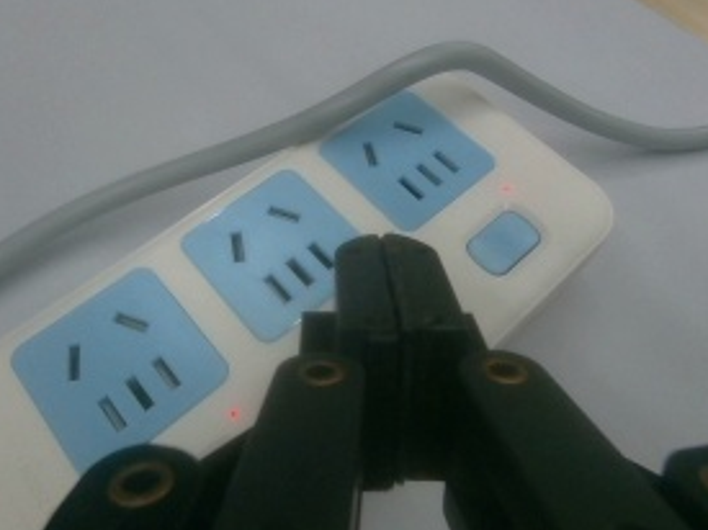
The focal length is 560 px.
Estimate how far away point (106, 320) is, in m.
0.120
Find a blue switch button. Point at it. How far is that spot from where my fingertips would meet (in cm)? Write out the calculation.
Where the fingertips would meet: at (375, 276), depth ~ 11.2 cm
Blue switch button: at (508, 237), depth ~ 13.4 cm
Forward = object depth - fingertip depth = 13.4 - 11.2 = 2.2 cm
Right of the fingertips ~ 3.4 cm
Down from the fingertips ~ -0.8 cm
Straight-line distance = sqrt(forward**2 + right**2 + down**2) = sqrt(2.2**2 + 3.4**2 + (-0.8)**2) = 4.1 cm
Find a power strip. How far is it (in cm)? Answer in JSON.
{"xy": [145, 361], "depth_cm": 11.6}
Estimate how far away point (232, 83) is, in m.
0.193
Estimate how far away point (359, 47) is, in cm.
20.4
